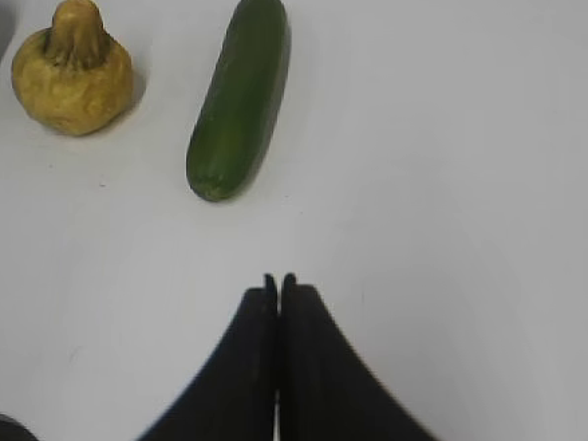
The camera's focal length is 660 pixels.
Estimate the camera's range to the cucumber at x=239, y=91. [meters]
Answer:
0.395 m.
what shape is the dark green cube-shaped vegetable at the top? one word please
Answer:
elongated
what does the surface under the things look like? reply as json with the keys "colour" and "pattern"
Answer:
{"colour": "white", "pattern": "plain"}
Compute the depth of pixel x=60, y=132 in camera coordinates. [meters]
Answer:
0.429 m.
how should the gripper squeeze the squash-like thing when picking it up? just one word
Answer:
gently
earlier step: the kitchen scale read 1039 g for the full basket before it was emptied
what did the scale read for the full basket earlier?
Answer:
it read 1039 g.
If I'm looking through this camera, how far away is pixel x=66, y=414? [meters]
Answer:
0.331 m.
